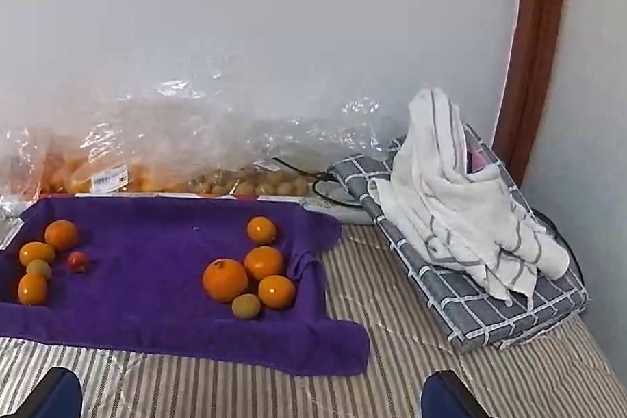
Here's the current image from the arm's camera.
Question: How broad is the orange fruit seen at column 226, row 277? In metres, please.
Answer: Approx. 0.04 metres

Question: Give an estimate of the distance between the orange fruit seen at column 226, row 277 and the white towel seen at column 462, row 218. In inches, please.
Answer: Approx. 10 inches

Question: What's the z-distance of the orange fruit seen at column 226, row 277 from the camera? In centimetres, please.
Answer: Approx. 39 centimetres

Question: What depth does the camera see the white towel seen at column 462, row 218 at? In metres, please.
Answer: Approx. 0.40 metres

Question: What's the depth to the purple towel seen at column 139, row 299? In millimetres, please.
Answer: Approx. 405 millimetres

